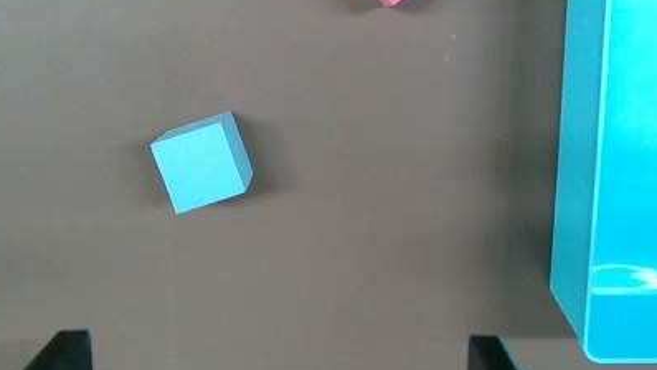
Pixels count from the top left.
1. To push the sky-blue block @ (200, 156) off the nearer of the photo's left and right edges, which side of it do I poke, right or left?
right
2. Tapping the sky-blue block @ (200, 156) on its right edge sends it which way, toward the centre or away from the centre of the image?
away from the centre
